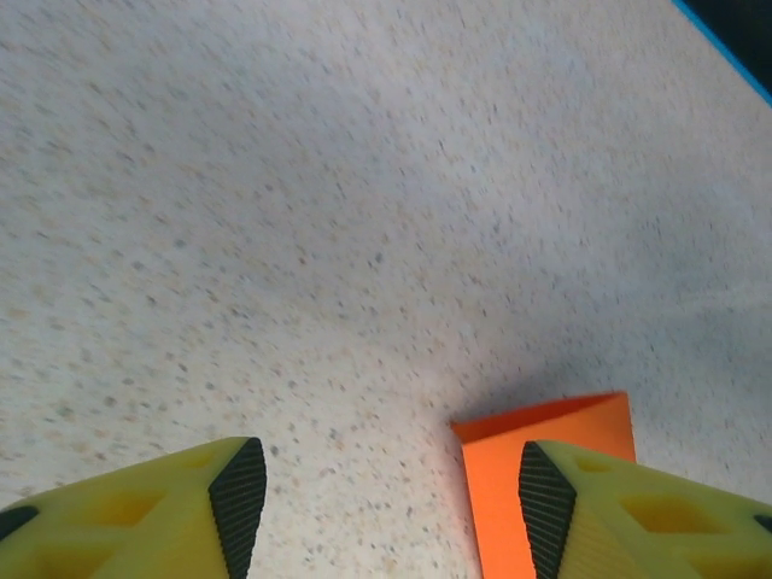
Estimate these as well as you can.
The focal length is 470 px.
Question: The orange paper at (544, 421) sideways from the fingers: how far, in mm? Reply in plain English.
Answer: Compared with the fingertips, the orange paper at (544, 421) sits off to the side by 74 millimeters right.

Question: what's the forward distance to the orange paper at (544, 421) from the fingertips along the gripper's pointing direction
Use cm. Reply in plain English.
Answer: Only counting the approach direction, the orange paper at (544, 421) is forward of the fingertip plane by 10.7 centimeters.

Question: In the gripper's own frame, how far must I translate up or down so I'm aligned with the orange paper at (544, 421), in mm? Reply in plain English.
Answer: In gripper coordinates, the vertical correction needed to align with the orange paper at (544, 421) is 87 millimeters down.

